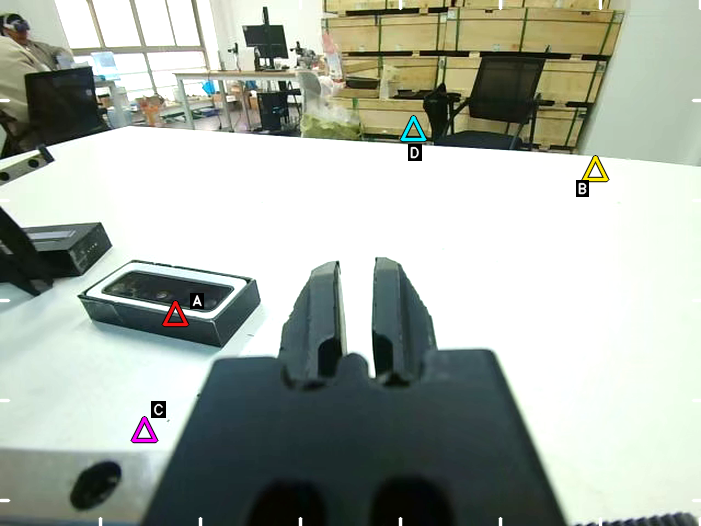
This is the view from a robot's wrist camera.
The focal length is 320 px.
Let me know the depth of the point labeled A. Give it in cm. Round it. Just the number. 20
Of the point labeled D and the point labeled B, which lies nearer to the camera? point labeled B
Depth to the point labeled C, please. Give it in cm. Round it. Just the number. 16
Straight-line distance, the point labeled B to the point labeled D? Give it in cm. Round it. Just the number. 205
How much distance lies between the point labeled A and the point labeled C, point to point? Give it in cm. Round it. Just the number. 7
